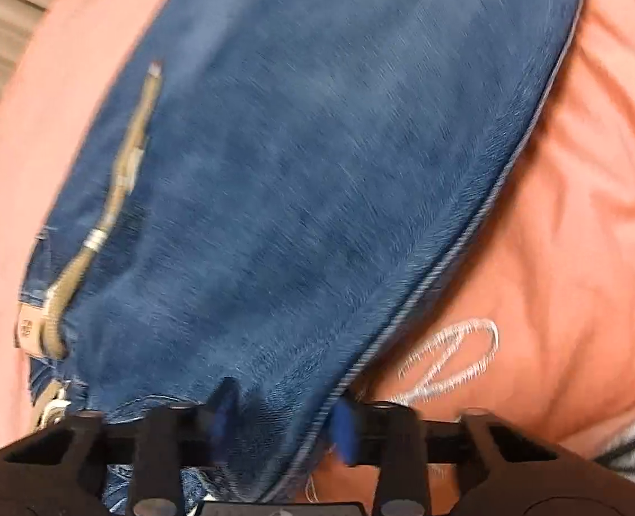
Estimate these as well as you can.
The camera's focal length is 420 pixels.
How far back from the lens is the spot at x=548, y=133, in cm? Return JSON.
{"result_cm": 14.7}
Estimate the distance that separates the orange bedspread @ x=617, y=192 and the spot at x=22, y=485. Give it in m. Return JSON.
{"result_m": 0.190}
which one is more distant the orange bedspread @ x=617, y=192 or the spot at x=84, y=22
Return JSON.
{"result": "spot at x=84, y=22"}
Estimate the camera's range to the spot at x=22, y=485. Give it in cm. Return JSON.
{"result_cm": 5.3}
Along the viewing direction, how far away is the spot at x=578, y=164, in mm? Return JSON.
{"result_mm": 137}
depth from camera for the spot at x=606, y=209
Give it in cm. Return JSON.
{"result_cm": 12.8}
